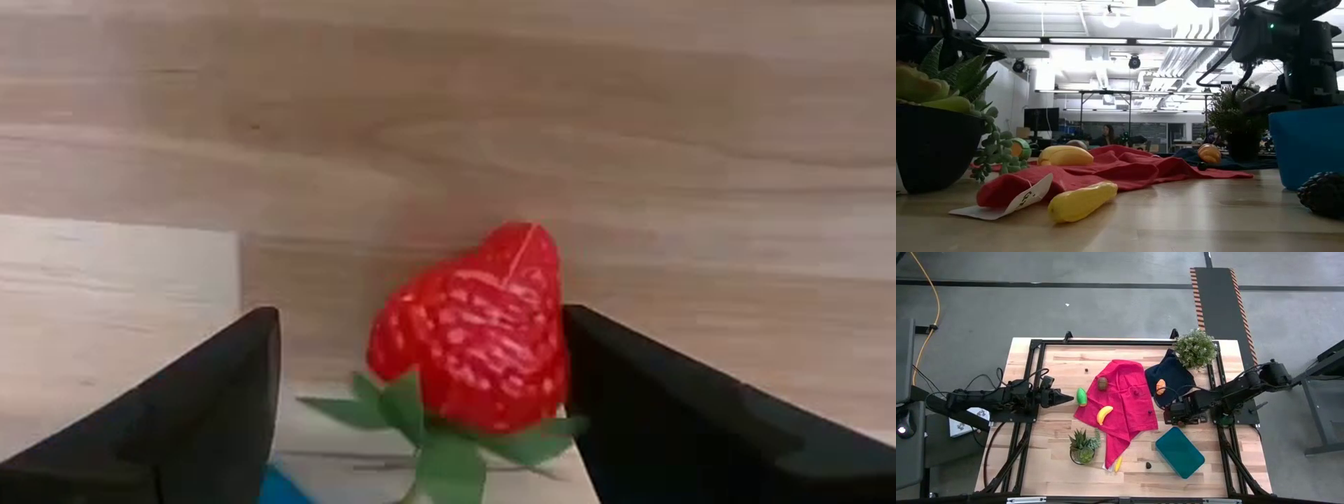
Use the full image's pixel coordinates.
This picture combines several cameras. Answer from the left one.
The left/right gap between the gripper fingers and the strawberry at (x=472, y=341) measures 5mm right.
